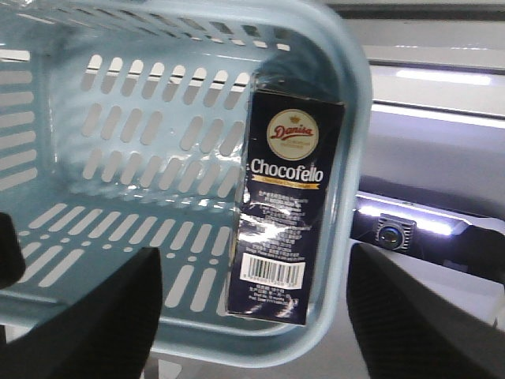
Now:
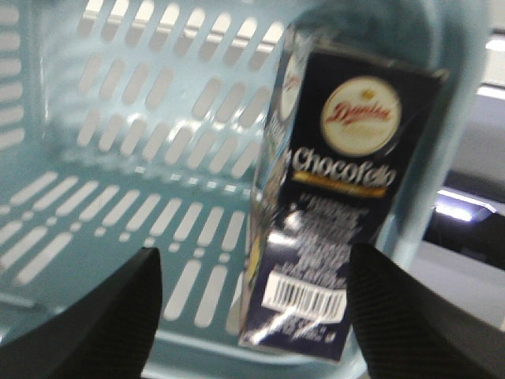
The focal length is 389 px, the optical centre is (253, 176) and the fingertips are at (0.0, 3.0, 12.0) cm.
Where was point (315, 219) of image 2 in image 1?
[271, 209]
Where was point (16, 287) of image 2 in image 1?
[40, 289]
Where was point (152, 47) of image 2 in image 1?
[144, 95]
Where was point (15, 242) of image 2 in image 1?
[36, 256]
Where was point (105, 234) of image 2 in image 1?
[111, 248]
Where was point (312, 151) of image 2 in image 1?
[263, 161]
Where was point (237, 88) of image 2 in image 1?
[217, 124]
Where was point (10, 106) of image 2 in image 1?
[25, 149]
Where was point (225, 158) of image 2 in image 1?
[210, 182]
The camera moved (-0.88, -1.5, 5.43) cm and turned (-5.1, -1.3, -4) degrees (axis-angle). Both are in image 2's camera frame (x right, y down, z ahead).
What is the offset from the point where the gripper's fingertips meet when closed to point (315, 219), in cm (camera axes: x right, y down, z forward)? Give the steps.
In image 1: (271, 209)
Lens distortion: small
Corrected for the turn = (271, 209) rotated by (5.1, 1.3, 4) degrees = (279, 176)
Shift in y = 176 - 219 = -43 px
Pixels from centre = 176 - 176 = 0 px
Depth = (focal length * move down - pixels from centre * move ahead) / shift = (389 * (-1.5) - 0 * 5.43) / (-43) = (-583.5 - 0) / (-43) = -583.5 / (-43) = 13.6 cm
Right of the camera = (x - centre x) * depth / focal length = (315 - 253) * 13.6 / 389 = 2.2 cm
Down from the camera = (y - centre y) * depth / focal length = (219 - 176) * 13.6 / 389 = 1.5 cm
Offset = (right, down, depth) - fingertips = (2.2, 1.5, 13.6) - (0.0, 3.0, 12.0) = (2.2, -1.5, 1.6) cm
Would closing now pinch that exact spot? no
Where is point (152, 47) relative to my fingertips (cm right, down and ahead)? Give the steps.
In image 1: (144, 95)
Lens distortion: small
Corrected for the turn = (144, 95) rotated by (5.1, 1.3, 4) degrees = (158, 51)
Shift in x = 158 - 152 = 6 px, too small to triangulate
Depth by eye: about 26.8 cm
Right of the camera = (x - centre x) * depth / focal length = (152 - 253) * 26.8 / 389 = -7.0 cm
Down from the camera = (y - centre y) * depth / focal length = (47 - 176) * 26.8 / 389 = -8.9 cm
Offset = (right, down, depth) - fingertips = (-7.0, -8.9, 26.8) - (0.0, 3.0, 12.0) = (-7.0, -11.9, 14.8) cm
Would closing now pinch that exact spot? no
